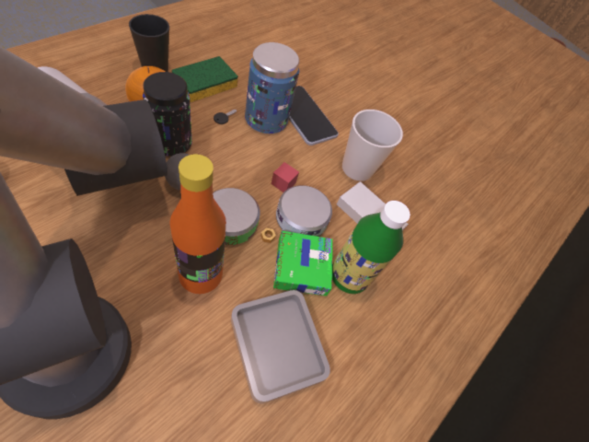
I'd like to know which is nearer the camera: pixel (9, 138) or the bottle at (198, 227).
Between pixel (9, 138) and the bottle at (198, 227), the one more in the foreground is pixel (9, 138).
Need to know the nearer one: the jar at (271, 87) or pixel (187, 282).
Of the jar at (271, 87) and pixel (187, 282), the lower depth value goes to pixel (187, 282).
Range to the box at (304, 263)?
In camera coordinates, the box at (304, 263) has a depth of 541mm.
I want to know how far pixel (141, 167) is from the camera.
From where the picture was taken, pixel (141, 167) is about 472mm away.
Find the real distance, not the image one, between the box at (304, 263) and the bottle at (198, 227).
A string stretched from the box at (304, 263) to the bottle at (198, 227) would measure 196mm.
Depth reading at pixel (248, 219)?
Pixel (248, 219) is at a depth of 554mm.
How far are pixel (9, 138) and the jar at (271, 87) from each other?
Pixel (9, 138) and the jar at (271, 87) sit about 403mm from each other.
